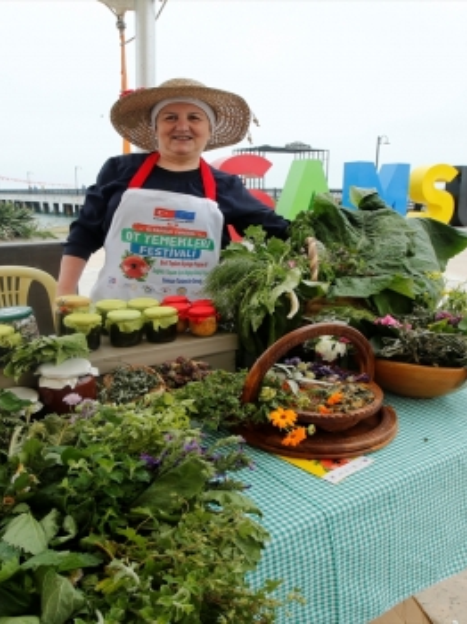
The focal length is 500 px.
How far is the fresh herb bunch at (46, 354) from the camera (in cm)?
119.8
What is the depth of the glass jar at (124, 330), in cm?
141.5
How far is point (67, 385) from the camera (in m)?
1.188
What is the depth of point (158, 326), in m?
1.479
